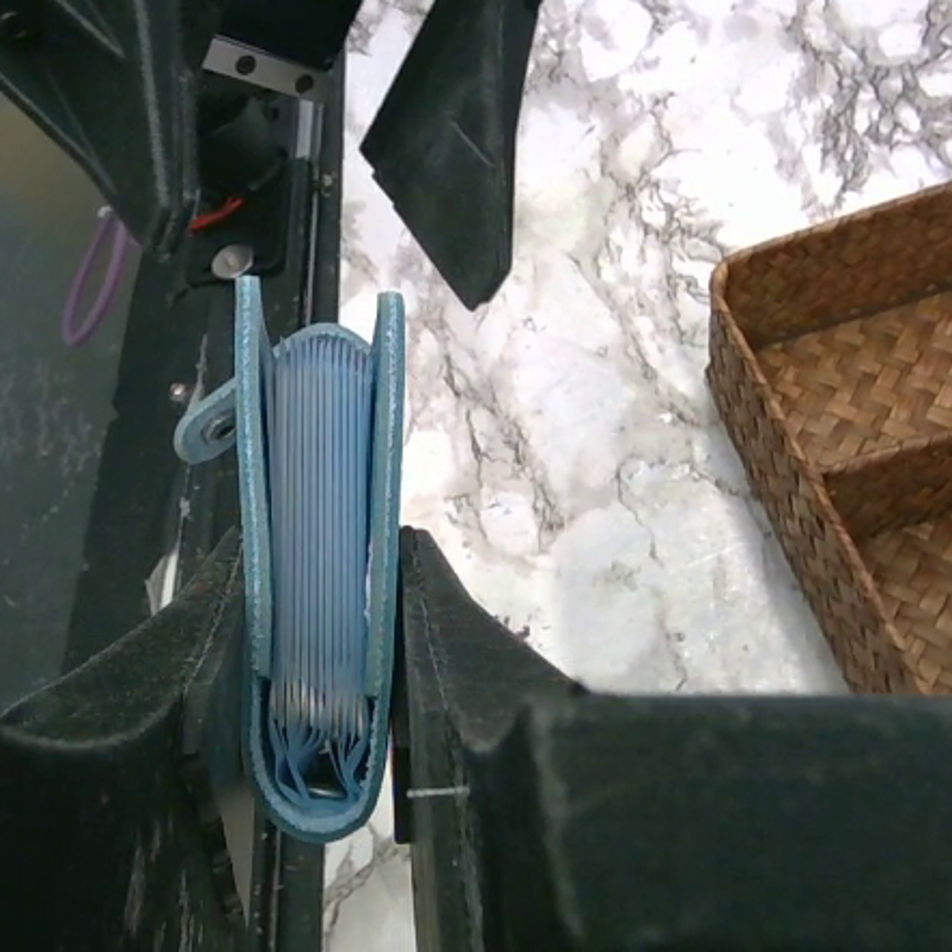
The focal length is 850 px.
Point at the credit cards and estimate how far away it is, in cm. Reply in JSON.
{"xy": [328, 543], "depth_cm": 11.5}
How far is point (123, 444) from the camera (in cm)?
51.5
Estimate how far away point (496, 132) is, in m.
0.211
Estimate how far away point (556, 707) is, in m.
0.036
